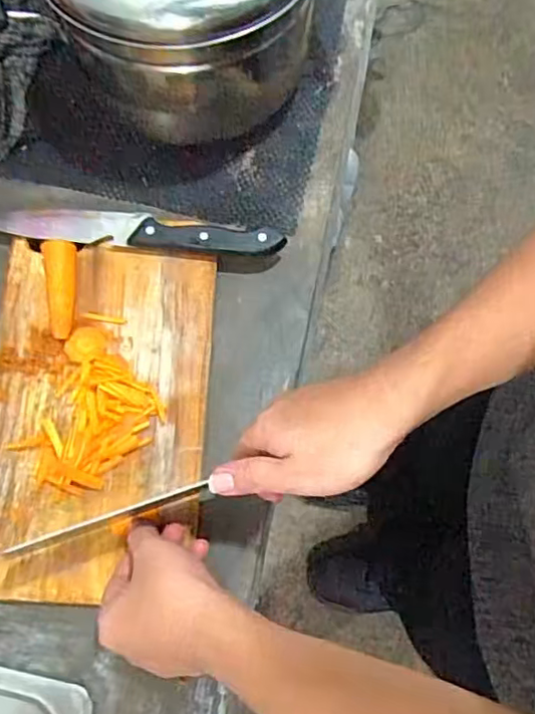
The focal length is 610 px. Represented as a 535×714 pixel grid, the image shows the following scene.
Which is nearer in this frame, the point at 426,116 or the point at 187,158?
the point at 187,158

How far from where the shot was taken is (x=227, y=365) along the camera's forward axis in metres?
0.53

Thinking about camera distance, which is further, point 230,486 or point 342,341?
point 342,341

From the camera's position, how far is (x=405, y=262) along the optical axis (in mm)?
1436

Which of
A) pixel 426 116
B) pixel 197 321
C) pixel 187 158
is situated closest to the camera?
pixel 197 321

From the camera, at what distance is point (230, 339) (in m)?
0.54

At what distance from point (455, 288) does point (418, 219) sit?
199mm

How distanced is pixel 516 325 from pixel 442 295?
1.11 metres

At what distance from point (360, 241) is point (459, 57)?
0.65 metres

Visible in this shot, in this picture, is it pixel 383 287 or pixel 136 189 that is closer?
pixel 136 189

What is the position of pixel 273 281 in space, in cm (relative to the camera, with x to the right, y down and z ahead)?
(0.5, -6.7, 54.0)

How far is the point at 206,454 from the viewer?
19.72 inches

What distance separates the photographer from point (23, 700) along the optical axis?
440mm

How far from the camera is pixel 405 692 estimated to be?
12.53 inches

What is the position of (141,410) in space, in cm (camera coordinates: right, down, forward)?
(-10.0, 4.2, 48.4)

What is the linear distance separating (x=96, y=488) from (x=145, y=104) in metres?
0.35

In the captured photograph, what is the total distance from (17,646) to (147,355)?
0.762 feet

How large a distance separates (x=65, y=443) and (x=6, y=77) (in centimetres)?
35.9

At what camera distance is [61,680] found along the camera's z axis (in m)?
0.44

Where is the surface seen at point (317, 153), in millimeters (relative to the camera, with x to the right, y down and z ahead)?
(48, -196, 583)

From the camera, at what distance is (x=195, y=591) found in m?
0.37

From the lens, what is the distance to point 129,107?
1.881 ft

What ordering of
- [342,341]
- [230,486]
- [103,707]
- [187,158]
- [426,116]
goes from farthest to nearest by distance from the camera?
[426,116]
[342,341]
[187,158]
[103,707]
[230,486]
